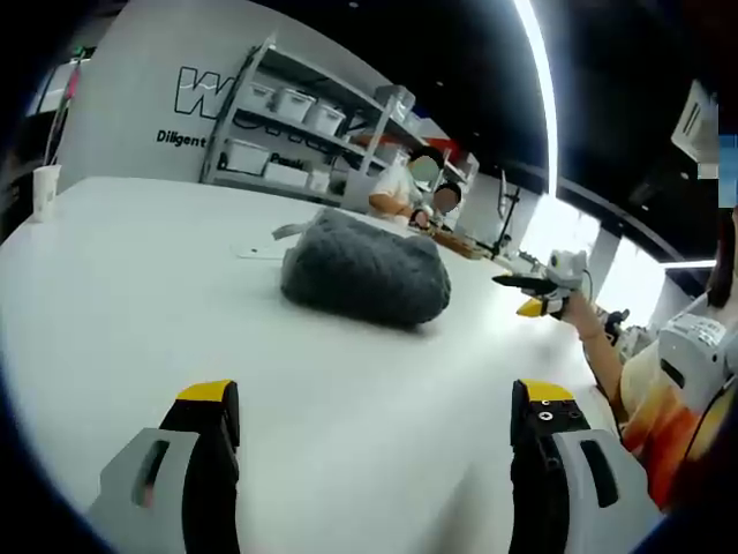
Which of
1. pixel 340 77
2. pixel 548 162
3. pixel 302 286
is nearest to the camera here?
pixel 302 286

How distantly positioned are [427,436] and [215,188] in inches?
34.37

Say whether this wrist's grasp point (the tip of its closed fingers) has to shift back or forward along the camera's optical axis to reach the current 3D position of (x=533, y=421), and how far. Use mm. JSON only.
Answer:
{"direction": "back", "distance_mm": 59}

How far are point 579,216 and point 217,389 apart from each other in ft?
19.839

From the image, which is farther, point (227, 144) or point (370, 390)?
point (227, 144)

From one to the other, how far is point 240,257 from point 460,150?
5591 mm

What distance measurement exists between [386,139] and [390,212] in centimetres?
238.5

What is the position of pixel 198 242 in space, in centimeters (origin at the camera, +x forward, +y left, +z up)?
(27.3, 24.3, 4.6)

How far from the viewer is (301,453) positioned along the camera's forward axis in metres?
0.103

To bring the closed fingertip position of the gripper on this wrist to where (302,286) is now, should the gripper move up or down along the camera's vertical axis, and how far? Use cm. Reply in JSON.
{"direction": "up", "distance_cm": 4.0}

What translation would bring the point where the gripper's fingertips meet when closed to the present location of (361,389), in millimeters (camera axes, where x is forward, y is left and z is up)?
(44, 7, -33)

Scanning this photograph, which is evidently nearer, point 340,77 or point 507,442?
point 507,442

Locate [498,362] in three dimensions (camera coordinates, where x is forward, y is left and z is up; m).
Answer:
(0.278, -0.164, -0.114)

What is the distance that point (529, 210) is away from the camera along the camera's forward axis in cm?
477.5

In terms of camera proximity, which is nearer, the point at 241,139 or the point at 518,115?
the point at 241,139

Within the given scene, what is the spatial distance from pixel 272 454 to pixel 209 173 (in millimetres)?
2028

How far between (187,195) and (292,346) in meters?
0.570

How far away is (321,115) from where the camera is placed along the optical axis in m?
1.821

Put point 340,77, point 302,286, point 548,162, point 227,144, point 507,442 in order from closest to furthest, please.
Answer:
point 507,442
point 302,286
point 227,144
point 340,77
point 548,162

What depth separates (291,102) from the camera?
155.5 centimetres

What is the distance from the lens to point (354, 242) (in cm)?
24.3

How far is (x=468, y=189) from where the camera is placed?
5.041 m

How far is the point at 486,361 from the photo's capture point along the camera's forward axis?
0.892 feet

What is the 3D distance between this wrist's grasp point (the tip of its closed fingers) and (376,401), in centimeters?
5.5

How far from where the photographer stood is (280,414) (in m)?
0.121

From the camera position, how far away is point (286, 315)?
21.9cm

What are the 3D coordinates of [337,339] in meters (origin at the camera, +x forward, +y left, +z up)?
(0.216, 0.033, -0.058)
